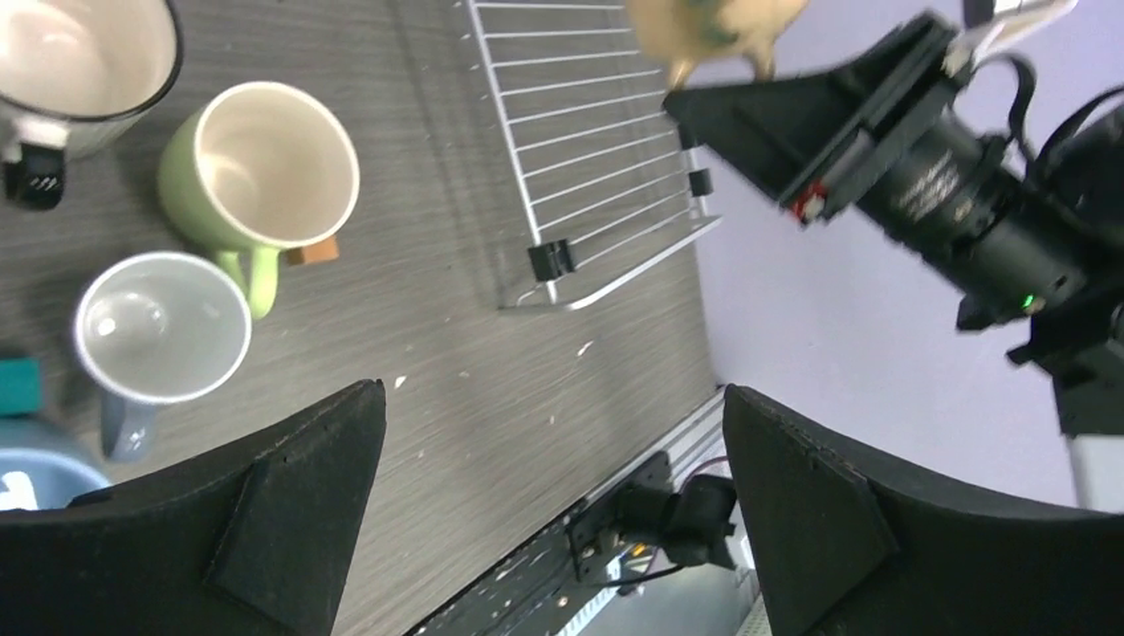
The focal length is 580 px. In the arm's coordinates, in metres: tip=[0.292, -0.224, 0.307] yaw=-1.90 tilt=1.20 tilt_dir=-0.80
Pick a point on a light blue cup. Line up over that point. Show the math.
Light blue cup: at (48, 473)
Going straight down, the gripper lands at: (189, 384)
Offset right in the picture ≈ -0.070 m
Offset up in the picture ≈ -0.036 m
Picture right, in the arm's axes = (cos(yaw), sin(yaw)) = (cos(-1.90), sin(-1.90)) = (-0.323, -0.946)
Picture up, in the arm's axes = (-sin(yaw), cos(yaw)) = (0.946, -0.323)
Move = offset right × picture right + offset up × picture up = -0.070 × (-0.323, -0.946) + (-0.036) × (0.946, -0.323) = (-0.011, 0.078) m
Goal = tip + move = (0.292, -0.224) + (-0.011, 0.078) = (0.281, -0.146) m
Distance to move = √((-0.011)² + 0.078²) = 0.079 m
Lined up already (within 0.02 m)? 0.079 ≥ 0.02, so no
